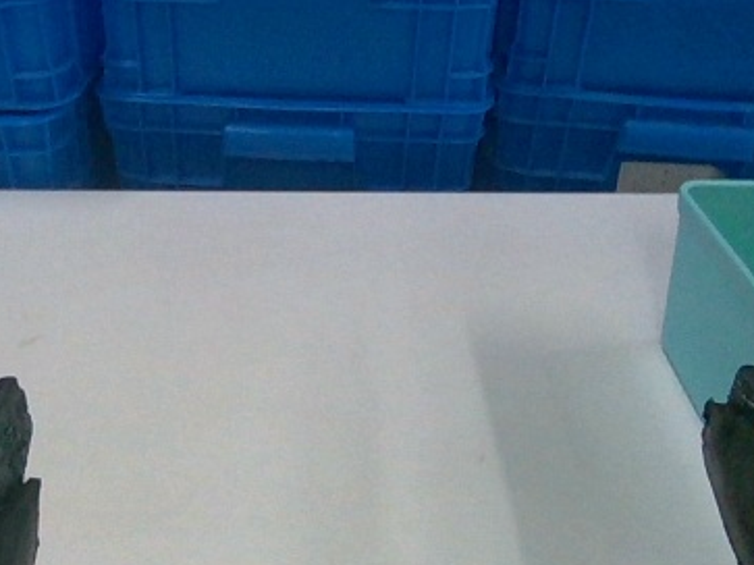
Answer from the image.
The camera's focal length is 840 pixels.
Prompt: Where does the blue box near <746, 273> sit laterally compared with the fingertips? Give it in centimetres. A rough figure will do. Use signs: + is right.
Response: 19

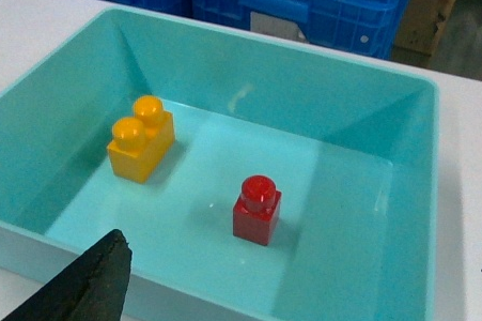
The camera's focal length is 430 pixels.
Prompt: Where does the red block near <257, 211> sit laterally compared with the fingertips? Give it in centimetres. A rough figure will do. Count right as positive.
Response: -2

